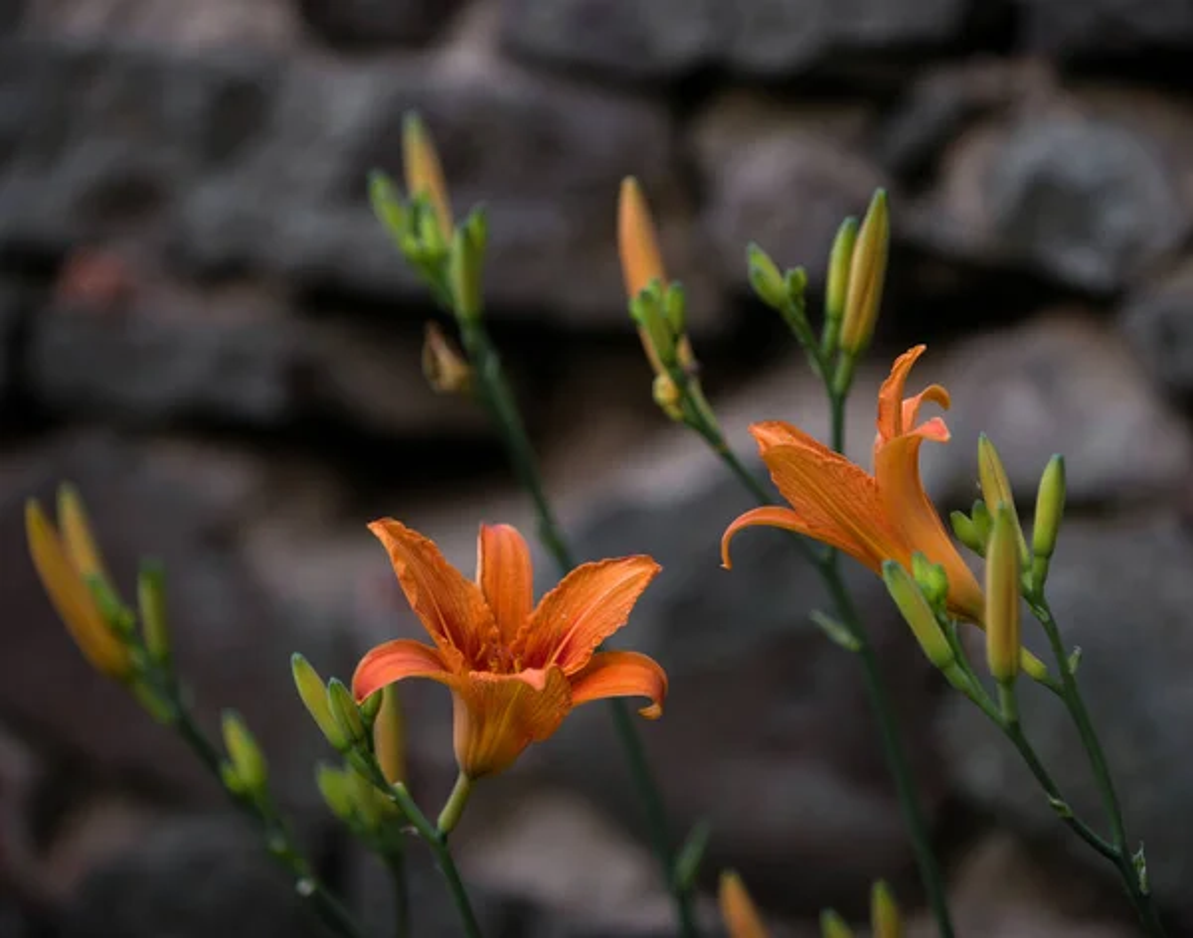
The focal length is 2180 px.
Is the orange petal at <923, 523> nearer the camera than pixel <995, 10>, or is it the reverse? Format: JSON Answer: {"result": "orange petal at <923, 523>"}
camera distance: the yellow-green bud at <1003, 599> less than pixel <969, 10>? Format: JSON Answer: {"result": true}
Is it the orange lily flower at <511, 642> or pixel <1184, 52> that's farther from the camera? Format: JSON Answer: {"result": "pixel <1184, 52>"}
Guess how far pixel <1084, 293> is from the lens. Measure in centimeters. Format: JSON Answer: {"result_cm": 111.9}
The orange petal at <923, 523> to the orange lily flower at <511, 642>, how far? Measure in centimeters. Format: JSON Answer: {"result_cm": 14.6}
How far is pixel <969, 10> away from the yellow-green bud at <1003, 599>? Measure in centimeters. Format: JSON Answer: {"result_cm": 51.3}
How far is pixel <1184, 52> away from pixel <995, 10>? Measure in centimeters. Format: JSON Answer: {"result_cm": 10.2}
